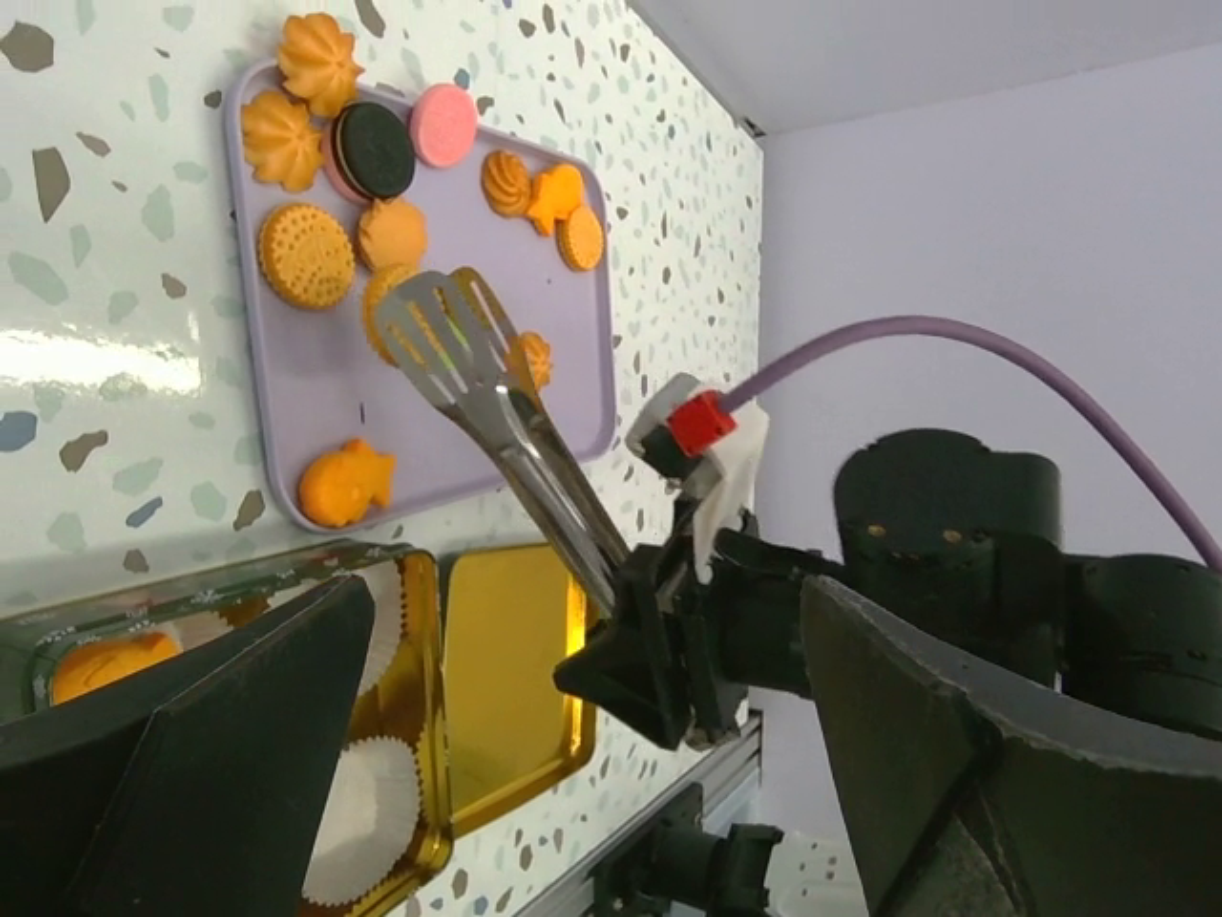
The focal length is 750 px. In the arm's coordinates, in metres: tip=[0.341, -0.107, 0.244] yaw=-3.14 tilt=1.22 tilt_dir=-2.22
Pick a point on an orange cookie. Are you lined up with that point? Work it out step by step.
Orange cookie: pixel (308, 258)
Spot straight below the gripper: (42, 529)
Gap right in the image ≈ 0.099 m
Gap up in the image ≈ 0.120 m
Image right, in the arm's axes = (cos(yaw), sin(yaw)) = (cos(-3.14), sin(-3.14)) = (-1.000, -0.002)
Image up, in the arm's axes = (-sin(yaw), cos(yaw)) = (0.002, -1.000)
Move = gap right × image right + gap up × image up = 0.099 × (-1.000, -0.002) + 0.120 × (0.002, -1.000) = (-0.099, -0.120) m
Goal = tip + move = (0.341, -0.107) + (-0.099, -0.120) = (0.242, -0.227) m
Length of the move = √((-0.099)² + (-0.120)²) = 0.156 m
Lined up (within 0.02 m)? 0.156 ≥ 0.02, so no
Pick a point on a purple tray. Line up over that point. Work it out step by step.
Purple tray: pixel (329, 392)
Spot straight below the gripper: (42, 529)
Gap right in the image ≈ 0.120 m
Gap up in the image ≈ 0.060 m
Image right, in the arm's axes = (cos(yaw), sin(yaw)) = (cos(-3.14), sin(-3.14)) = (-1.000, -0.002)
Image up, in the arm's axes = (-sin(yaw), cos(yaw)) = (0.002, -1.000)
Move = gap right × image right + gap up × image up = 0.120 × (-1.000, -0.002) + 0.060 × (0.002, -1.000) = (-0.120, -0.060) m
Goal = tip + move = (0.341, -0.107) + (-0.120, -0.060) = (0.221, -0.167) m
Length of the move = √((-0.120)² + (-0.060)²) = 0.134 m
Lined up before the move (within 0.02 m)? 0.134 ≥ 0.02, so no
